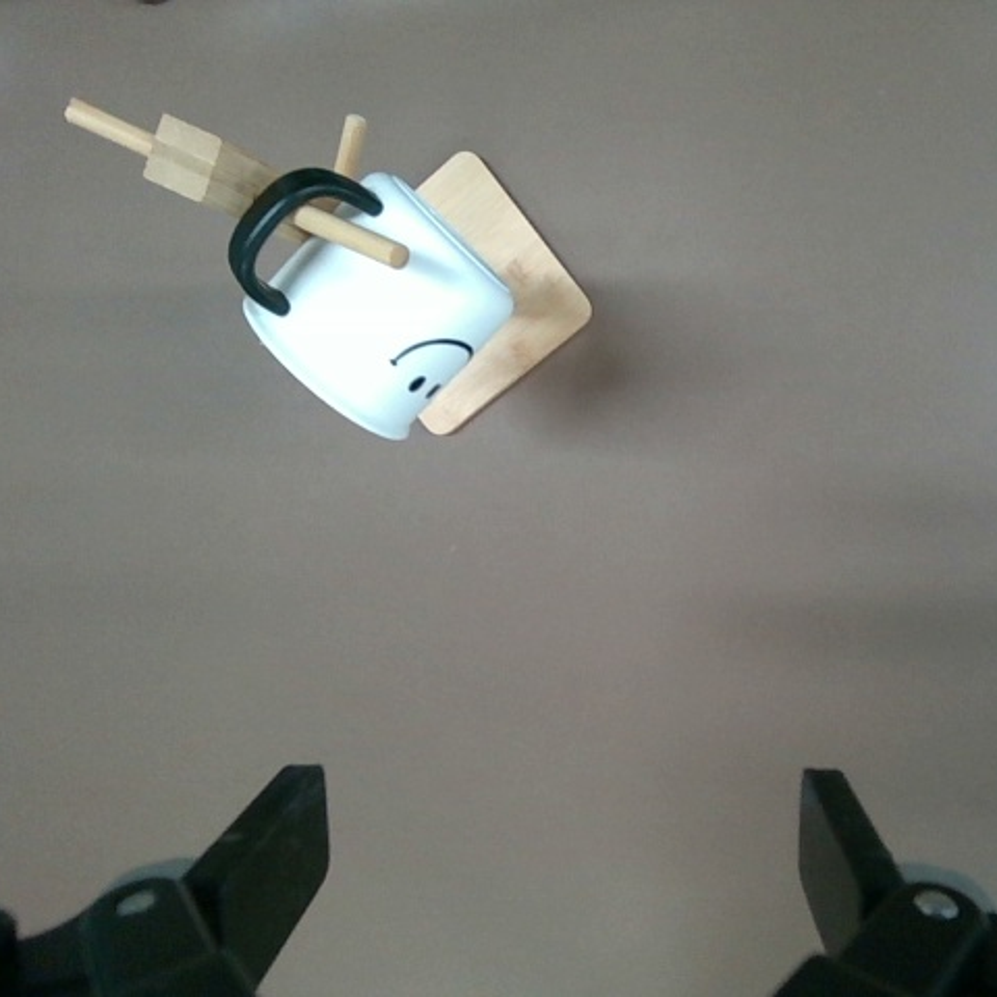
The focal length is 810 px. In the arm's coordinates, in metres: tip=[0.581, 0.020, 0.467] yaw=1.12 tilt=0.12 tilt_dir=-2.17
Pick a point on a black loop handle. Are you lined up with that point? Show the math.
Black loop handle: at (306, 185)
Where the gripper would land: (674, 543)
Error right in the picture ~ -0.124 m
Error up in the picture ~ 0.179 m
Picture right, in the arm's axes = (cos(yaw), sin(yaw)) = (cos(1.12), sin(1.12)) = (0.436, 0.900)
Picture up, in the arm's axes = (-sin(yaw), cos(yaw)) = (-0.900, 0.436)
Move = error right * picture right + error up * picture up = -0.124 * (0.436, 0.900) + 0.179 * (-0.900, 0.436) = (-0.215, -0.034) m
Goal = tip + move = (0.581, 0.020) + (-0.215, -0.034) = (0.366, -0.014) m
Length of the move = sqrt((-0.215)**2 + (-0.034)**2) = 0.218 m
Lined up (within 0.02 m)? 0.218 >= 0.02, so no
